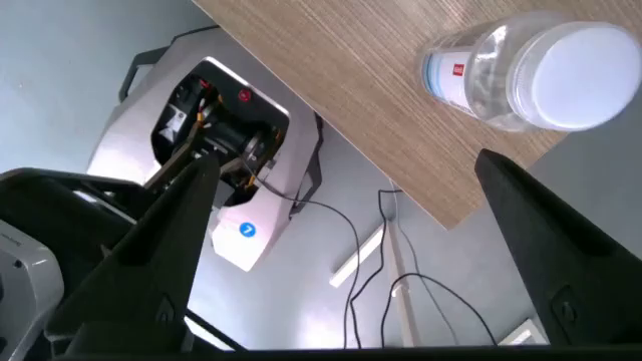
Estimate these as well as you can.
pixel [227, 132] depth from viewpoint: 95 centimetres
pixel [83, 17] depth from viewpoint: 101 centimetres
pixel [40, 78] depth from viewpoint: 108 centimetres
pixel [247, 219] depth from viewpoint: 97 centimetres
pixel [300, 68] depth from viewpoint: 32 centimetres
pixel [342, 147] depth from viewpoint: 112 centimetres
